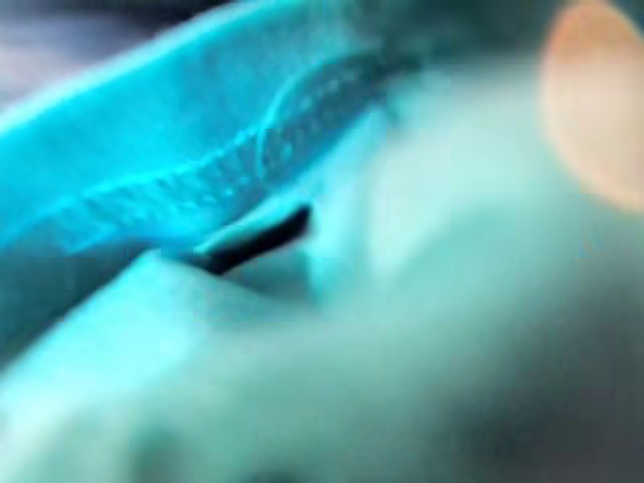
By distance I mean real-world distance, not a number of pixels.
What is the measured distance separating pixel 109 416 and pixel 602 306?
18.9 centimetres

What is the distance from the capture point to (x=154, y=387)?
12.2 centimetres

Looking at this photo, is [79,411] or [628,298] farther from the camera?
[628,298]

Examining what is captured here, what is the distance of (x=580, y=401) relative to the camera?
123mm

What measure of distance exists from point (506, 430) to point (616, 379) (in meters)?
0.044

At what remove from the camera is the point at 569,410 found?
4.85 inches

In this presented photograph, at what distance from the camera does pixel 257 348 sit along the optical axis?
13.2 centimetres

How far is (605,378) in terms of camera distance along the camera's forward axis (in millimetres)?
121

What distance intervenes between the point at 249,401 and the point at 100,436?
0.050m

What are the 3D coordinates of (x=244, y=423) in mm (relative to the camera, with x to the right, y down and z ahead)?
(-18, 47, 91)

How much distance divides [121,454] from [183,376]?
32mm

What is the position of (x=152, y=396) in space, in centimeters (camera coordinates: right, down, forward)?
(-5.5, 5.0, 11.5)

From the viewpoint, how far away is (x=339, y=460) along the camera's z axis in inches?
4.30

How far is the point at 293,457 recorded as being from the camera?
0.108 meters

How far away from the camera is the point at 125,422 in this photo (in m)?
0.075

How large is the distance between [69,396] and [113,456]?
1.11 inches

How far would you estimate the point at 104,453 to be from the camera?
0.332 ft

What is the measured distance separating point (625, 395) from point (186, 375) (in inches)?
6.10

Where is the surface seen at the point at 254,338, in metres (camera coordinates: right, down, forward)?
(-0.022, 0.035, 0.135)
